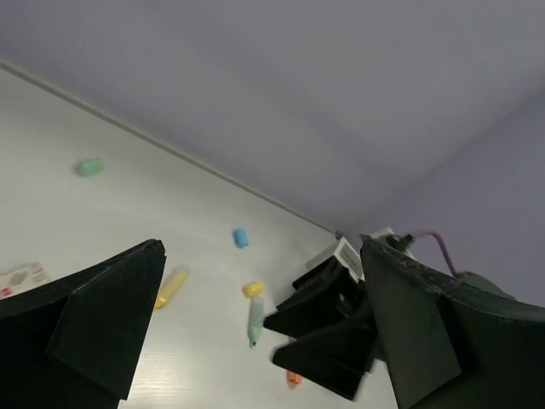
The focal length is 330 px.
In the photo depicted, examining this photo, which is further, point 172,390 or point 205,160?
point 205,160

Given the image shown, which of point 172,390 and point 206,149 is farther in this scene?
point 206,149

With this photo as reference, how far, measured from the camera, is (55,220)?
46.1 centimetres

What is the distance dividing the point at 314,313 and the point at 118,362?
0.314m

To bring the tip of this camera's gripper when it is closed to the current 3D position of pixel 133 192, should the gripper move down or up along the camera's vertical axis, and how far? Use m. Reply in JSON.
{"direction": "up", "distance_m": 0.046}

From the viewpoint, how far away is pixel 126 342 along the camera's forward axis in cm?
11.4

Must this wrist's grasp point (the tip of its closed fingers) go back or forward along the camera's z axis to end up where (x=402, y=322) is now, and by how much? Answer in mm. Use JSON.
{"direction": "back", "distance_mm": 44}

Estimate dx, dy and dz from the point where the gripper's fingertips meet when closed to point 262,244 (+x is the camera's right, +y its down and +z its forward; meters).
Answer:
(-0.023, 0.067, 0.634)

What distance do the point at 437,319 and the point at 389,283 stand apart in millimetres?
34

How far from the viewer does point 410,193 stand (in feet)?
3.388

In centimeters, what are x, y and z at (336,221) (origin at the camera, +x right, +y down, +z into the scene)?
(21.0, 3.9, 112.9)

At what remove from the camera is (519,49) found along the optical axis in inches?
29.98

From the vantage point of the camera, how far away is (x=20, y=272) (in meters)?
0.392

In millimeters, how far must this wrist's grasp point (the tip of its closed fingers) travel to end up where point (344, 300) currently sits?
287

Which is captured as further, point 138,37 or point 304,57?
point 304,57

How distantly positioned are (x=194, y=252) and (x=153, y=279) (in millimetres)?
488

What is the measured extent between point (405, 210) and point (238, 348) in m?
0.702

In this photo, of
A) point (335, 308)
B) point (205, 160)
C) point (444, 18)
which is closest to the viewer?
point (335, 308)

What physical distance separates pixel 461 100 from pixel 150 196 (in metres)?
0.783

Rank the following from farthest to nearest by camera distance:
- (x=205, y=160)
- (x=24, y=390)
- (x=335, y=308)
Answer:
(x=205, y=160), (x=335, y=308), (x=24, y=390)

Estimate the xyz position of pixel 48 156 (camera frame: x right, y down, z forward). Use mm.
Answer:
(-353, -83, 514)

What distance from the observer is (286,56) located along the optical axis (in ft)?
2.226

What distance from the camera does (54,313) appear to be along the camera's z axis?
0.077 m

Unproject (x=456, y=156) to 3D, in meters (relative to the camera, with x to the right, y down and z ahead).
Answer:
(0.529, -0.155, 0.966)

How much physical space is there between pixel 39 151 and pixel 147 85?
251mm

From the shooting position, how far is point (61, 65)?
0.610 metres

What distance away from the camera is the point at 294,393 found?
0.579 m
